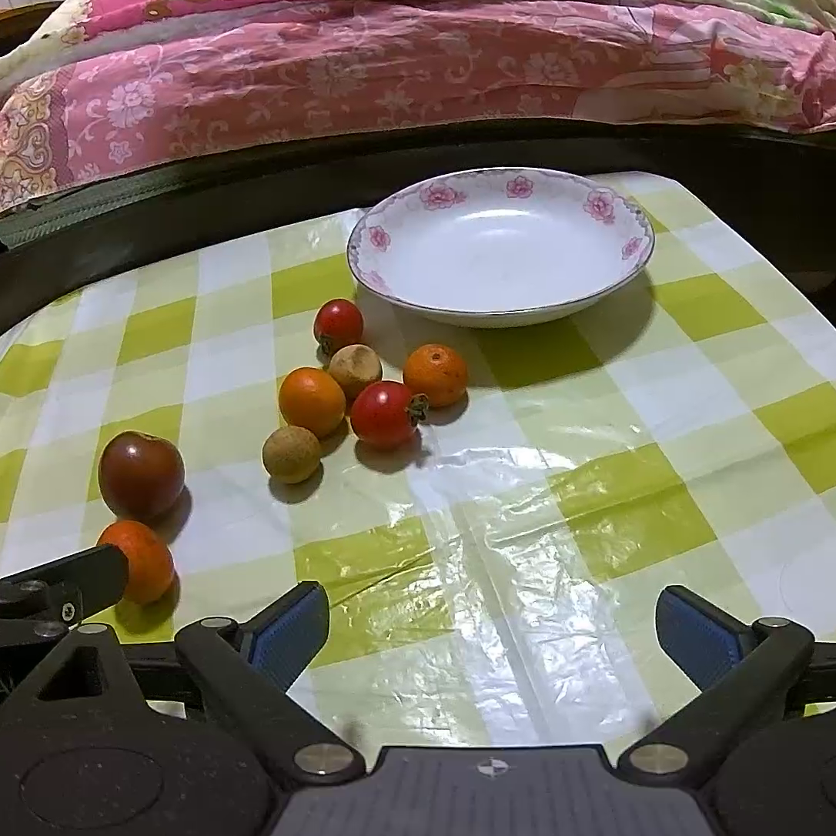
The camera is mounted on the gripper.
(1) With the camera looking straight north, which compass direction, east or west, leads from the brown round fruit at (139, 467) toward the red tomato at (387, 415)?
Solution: east
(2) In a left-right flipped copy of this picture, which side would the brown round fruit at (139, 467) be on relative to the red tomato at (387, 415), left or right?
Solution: right
